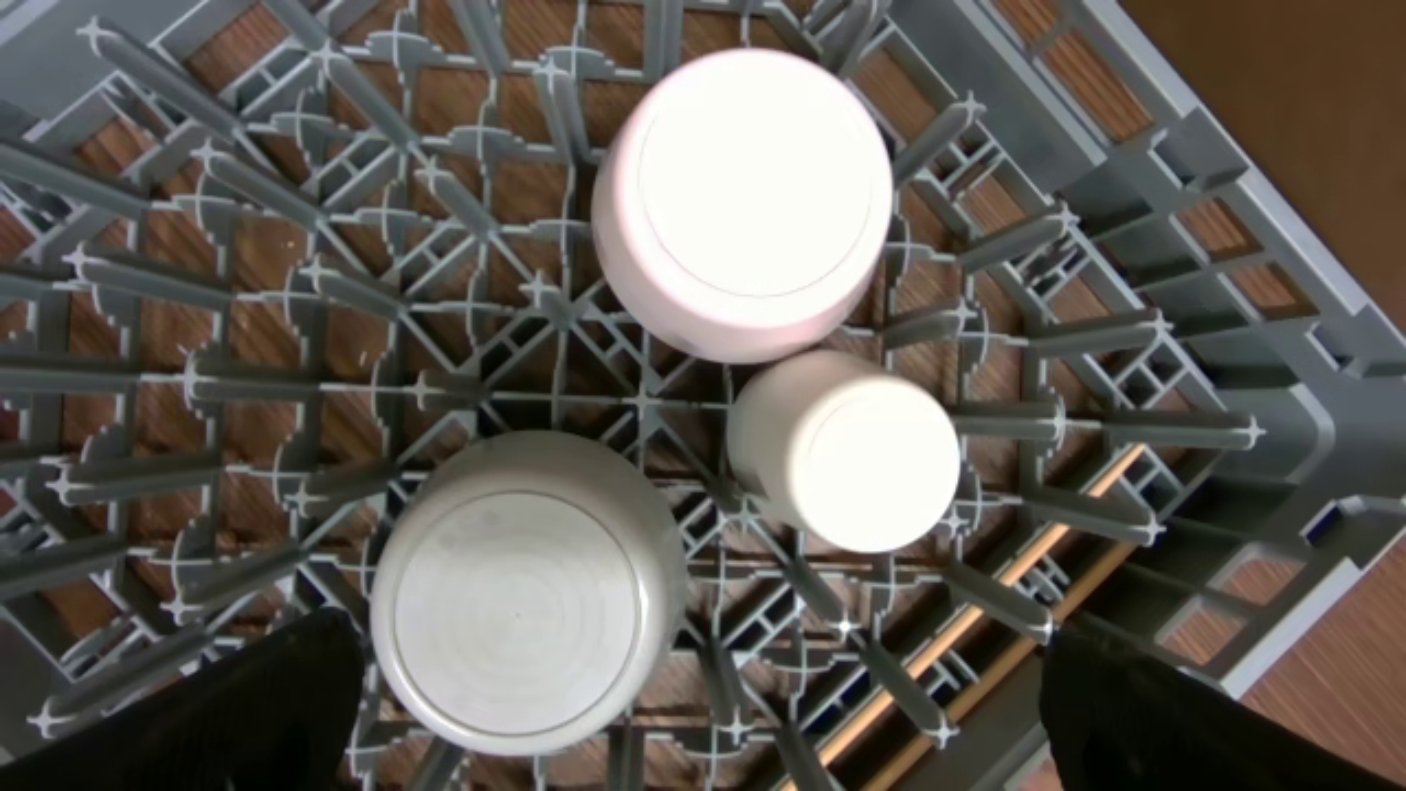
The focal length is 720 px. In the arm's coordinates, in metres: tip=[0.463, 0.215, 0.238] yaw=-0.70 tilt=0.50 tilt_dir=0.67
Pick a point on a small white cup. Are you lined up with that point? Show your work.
Small white cup: pixel (842, 438)
Where the gripper would land: (651, 503)
Gap right in the picture ≈ 0.058 m
Gap up in the picture ≈ 0.026 m
Picture right, in the arm's axes = (cos(yaw), sin(yaw)) = (cos(-0.70), sin(-0.70)) = (0.765, -0.644)
Picture up, in the arm's axes = (-sin(yaw), cos(yaw)) = (0.644, 0.765)
Move = gap right × picture right + gap up × picture up = 0.058 × (0.765, -0.644) + 0.026 × (0.644, 0.765) = (0.061, -0.017) m
Target = tip + move = (0.463, 0.215) + (0.061, -0.017) = (0.524, 0.198) m
Distance to move = √(0.061² + (-0.017)²) = 0.063 m
Lined up (within 0.02 m)? 0.063 ≥ 0.02, so no
